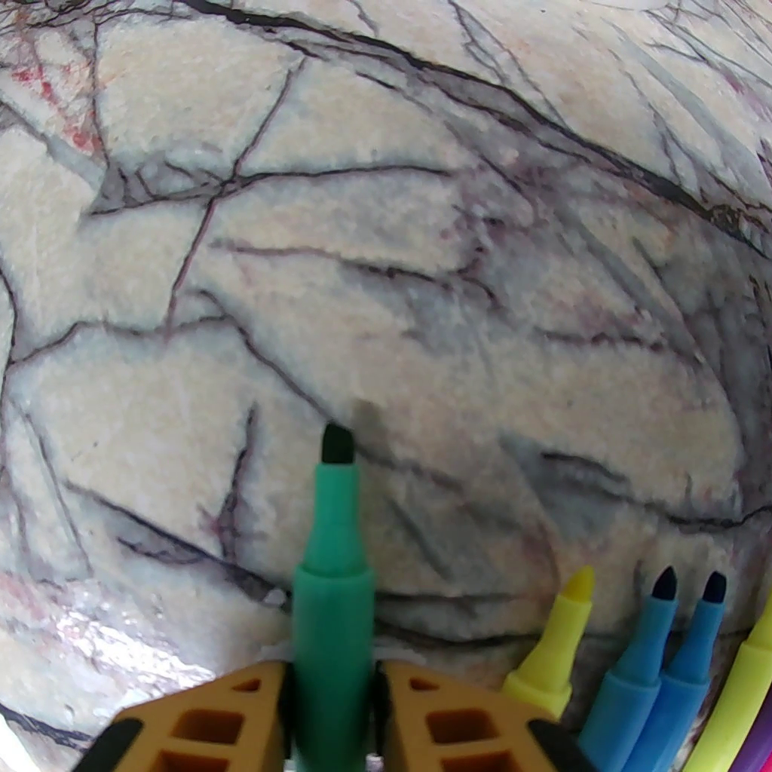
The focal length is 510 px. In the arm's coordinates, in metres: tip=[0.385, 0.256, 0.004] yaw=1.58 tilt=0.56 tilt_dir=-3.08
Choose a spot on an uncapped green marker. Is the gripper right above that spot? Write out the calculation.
Uncapped green marker: pixel (333, 574)
Spot straight below the gripper: (350, 642)
Gap right in the picture ≈ -0.003 m
Gap up in the picture ≈ 0.018 m
Picture right, in the arm's axes = (cos(yaw), sin(yaw)) = (cos(1.58), sin(1.58)) = (-0.009, 1.000)
Picture up, in the arm's axes = (-sin(yaw), cos(yaw)) = (-1.000, -0.009)
Move = gap right × picture right + gap up × picture up = -0.003 × (-0.009, 1.000) + 0.018 × (-1.000, -0.009) = (-0.018, -0.003) m
Goal = tip + move = (0.385, 0.256) + (-0.018, -0.003) = (0.367, 0.253) m
Length of the move = √((-0.018)² + (-0.003)²) = 0.018 m
Lined up (within 0.02 m)? 0.018 < 0.02, so yes
